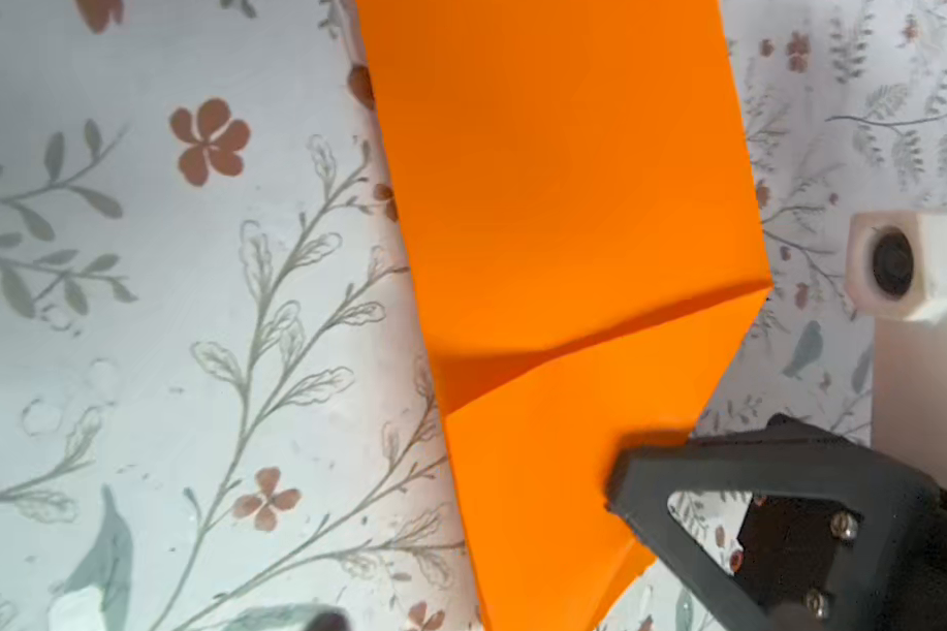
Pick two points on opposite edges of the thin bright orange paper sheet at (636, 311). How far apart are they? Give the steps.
True size ≈ 9.5 cm
Endpoints: (430, 354), (770, 284)
Size in the image = √((770 - 430)² + (354 - 284)²) = 347 px
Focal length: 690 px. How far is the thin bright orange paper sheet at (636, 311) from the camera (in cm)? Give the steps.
Depth = focal length × true size / size in the image = 690 × 9.5 / 347 = 18.9 cm
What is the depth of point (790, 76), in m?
0.292
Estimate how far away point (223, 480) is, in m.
0.159
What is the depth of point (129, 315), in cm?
14.4
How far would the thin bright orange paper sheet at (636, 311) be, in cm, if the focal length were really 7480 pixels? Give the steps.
Depth = focal length × true size / size in the image = 7480 × 9.5 / 347 = 204.8 cm
